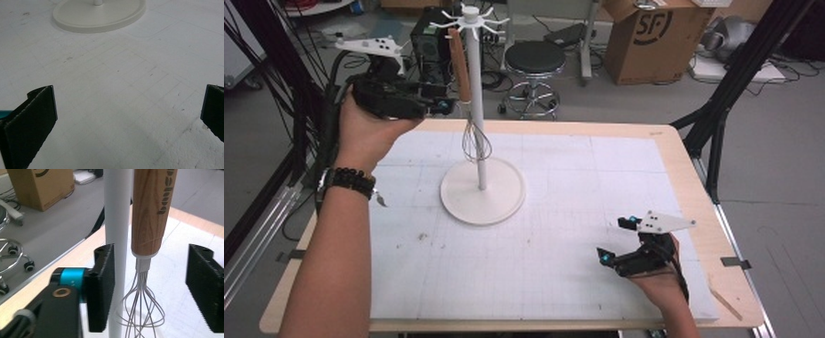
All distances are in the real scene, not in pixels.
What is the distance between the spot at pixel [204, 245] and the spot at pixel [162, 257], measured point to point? 6.2 inches or so.
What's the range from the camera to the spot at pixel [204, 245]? Roughly 22.8 inches.
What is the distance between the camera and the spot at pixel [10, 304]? Depth: 17.8 inches.
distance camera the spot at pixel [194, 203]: It's roughly 79.2 inches from the lens.
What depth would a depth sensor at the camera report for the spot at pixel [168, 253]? Approximately 21.8 inches.
